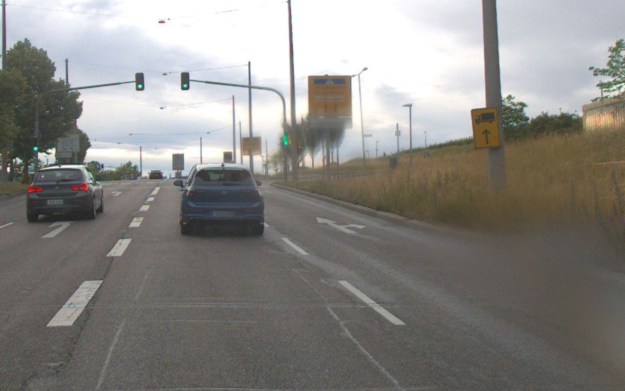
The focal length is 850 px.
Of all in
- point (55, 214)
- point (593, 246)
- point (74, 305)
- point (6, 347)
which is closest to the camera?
point (6, 347)

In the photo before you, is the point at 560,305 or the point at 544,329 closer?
the point at 544,329

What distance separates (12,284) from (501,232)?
8.91 m

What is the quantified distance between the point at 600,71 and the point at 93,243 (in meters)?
21.0

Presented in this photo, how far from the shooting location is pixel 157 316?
28.0 feet

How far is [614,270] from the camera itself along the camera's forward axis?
11.4 metres

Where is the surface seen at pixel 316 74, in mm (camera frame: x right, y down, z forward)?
(179, -5273, 39222)

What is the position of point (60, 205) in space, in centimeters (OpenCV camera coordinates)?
(-628, 25, 2094)

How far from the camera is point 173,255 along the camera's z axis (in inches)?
555

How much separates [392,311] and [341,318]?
2.46 feet

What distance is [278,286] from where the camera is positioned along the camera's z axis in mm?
10595

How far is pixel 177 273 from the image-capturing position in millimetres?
11743

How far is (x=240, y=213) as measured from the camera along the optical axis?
55.1 ft

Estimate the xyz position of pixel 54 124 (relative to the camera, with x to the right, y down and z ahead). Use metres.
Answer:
(-17.88, -4.64, 57.91)

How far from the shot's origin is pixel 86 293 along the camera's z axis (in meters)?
9.98

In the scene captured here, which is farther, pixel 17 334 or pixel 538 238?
pixel 538 238

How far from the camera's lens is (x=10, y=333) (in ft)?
25.1

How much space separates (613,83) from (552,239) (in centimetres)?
1788

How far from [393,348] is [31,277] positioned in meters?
6.16

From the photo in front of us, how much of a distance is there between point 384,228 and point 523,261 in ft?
21.1

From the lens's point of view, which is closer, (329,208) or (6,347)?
(6,347)

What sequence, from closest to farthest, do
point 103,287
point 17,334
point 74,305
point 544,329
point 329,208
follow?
point 17,334, point 544,329, point 74,305, point 103,287, point 329,208

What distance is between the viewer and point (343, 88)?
3939 cm
